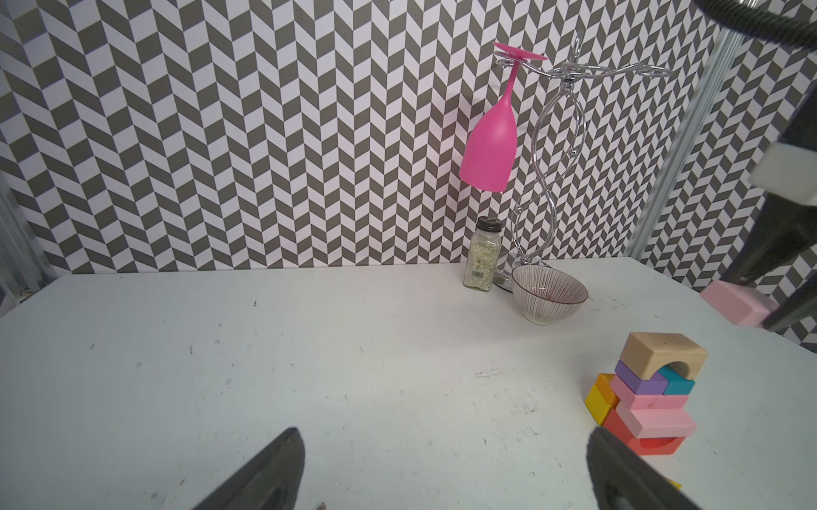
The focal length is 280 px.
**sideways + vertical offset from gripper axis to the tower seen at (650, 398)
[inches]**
Move 7.7 inches to the right and 4.8 inches down.

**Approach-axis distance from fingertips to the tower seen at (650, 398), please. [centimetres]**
About 12.8 centimetres.

